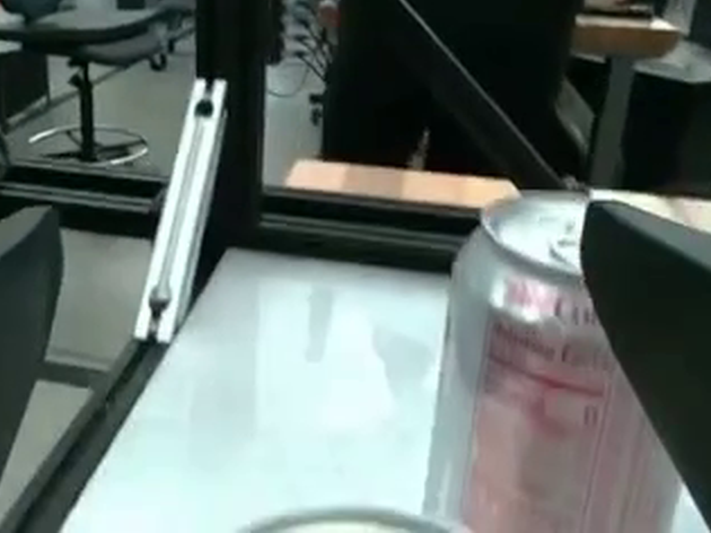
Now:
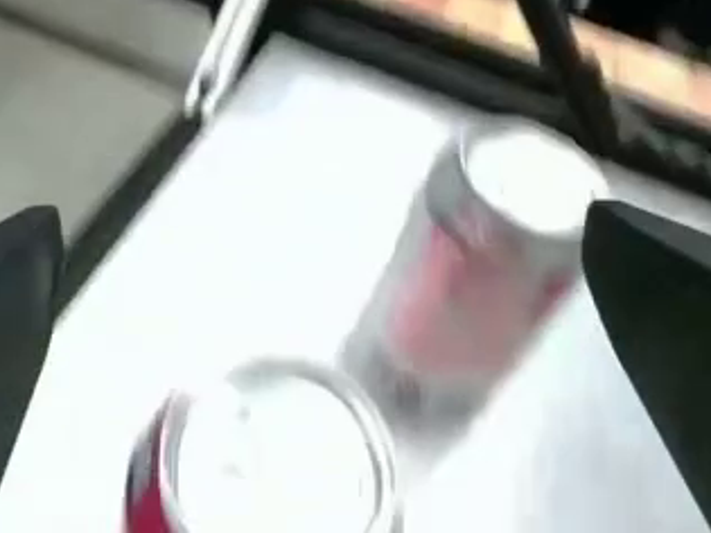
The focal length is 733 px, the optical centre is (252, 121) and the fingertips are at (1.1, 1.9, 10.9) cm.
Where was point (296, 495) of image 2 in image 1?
out of view
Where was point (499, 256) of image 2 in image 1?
[587, 342]
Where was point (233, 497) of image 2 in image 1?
out of view
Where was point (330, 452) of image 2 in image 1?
out of view
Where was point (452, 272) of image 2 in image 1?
[534, 399]
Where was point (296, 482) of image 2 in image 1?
out of view
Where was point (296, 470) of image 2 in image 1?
out of view
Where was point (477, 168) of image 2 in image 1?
[509, 238]
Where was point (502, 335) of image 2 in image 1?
[612, 474]
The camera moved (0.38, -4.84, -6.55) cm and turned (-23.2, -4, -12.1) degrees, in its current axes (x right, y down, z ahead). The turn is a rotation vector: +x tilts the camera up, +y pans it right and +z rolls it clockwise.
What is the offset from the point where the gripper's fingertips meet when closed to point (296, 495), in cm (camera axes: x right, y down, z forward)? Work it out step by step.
Same point in image 1: out of view, so can't triangulate
Estimated depth ≈ 16.1 cm
Right of the camera = (x - centre x) * depth / focal length = (296 - 252) * 16.1 / 733 = 1.0 cm
Down from the camera = (y - centre y) * depth / focal length = (495 - 121) * 16.1 / 733 = 8.2 cm
Offset = (right, down, depth) - fingertips = (1.0, 8.2, 16.1) - (1.1, 1.9, 10.9) = (-0.1, 6.3, 5.2) cm
Between the fingers? no
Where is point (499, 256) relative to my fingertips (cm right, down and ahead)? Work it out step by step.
Same point in image 1: (587, 342)
Lens distortion: small
Corrected for the turn = (587, 342) rotated by (23.2, 4, 12.1) degrees = (608, 111)
Shift in y = 111 - 256 = -145 px
Pixels from centre = 111 - 121 = -10 px
Depth = (focal length * move down - pixels from centre * move ahead) / shift = (733 * (-4.84) - (-10) * (-6.55)) / (-145) = (-3547.72 - 65.5) / (-145) = -3613.22 / (-145) = 24.9 cm
Right of the camera = (x - centre x) * depth / focal length = (499 - 252) * 24.9 / 733 = 8.4 cm
Down from the camera = (y - centre y) * depth / focal length = (256 - 121) * 24.9 / 733 = 4.6 cm
Offset = (right, down, depth) - fingertips = (8.4, 4.6, 24.9) - (1.1, 1.9, 10.9) = (7.3, 2.7, 14.0) cm
Between the fingers? no
